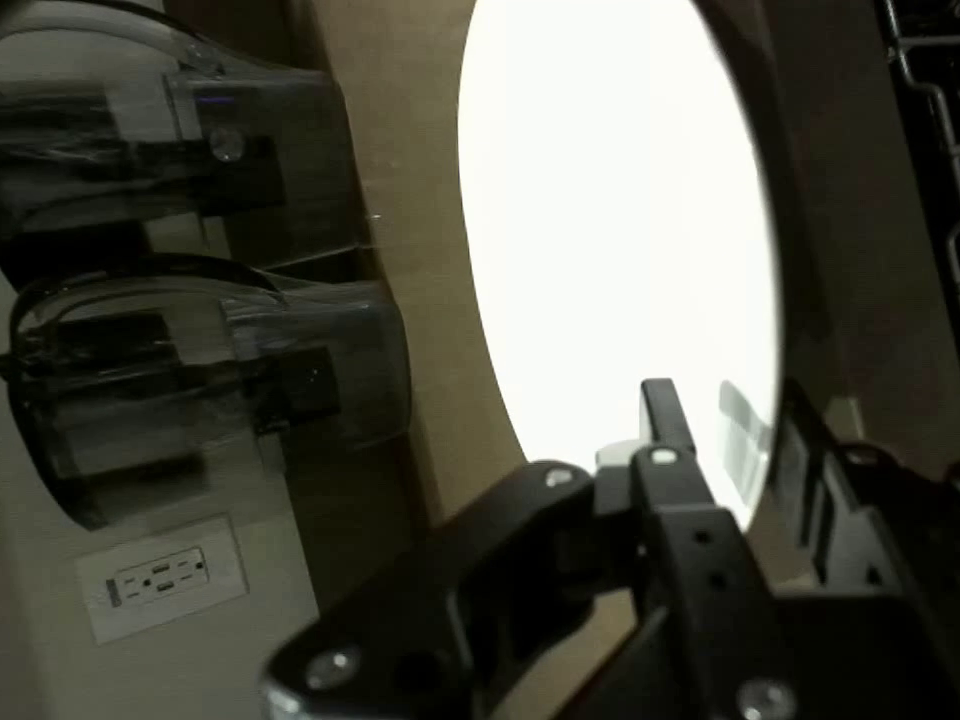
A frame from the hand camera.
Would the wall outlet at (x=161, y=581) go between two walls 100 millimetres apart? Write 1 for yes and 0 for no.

1

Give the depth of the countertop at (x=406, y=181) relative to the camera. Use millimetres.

488 millimetres

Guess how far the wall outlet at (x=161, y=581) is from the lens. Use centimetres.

65.8 centimetres

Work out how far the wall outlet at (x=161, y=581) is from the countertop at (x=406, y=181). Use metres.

0.446 metres

